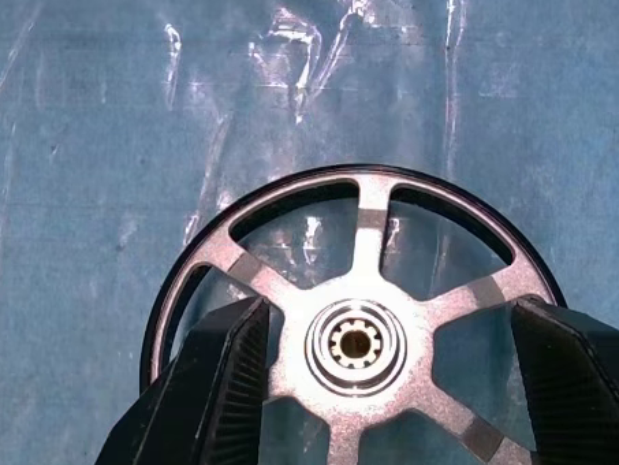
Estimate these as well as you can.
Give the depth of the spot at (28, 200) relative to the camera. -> Estimated at 0.132 meters.
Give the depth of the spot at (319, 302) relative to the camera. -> Estimated at 0.100 meters.
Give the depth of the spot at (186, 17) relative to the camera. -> Estimated at 0.142 meters.
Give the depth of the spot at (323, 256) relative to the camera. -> Estimated at 0.126 meters.
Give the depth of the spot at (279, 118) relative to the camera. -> Estimated at 0.136 meters.
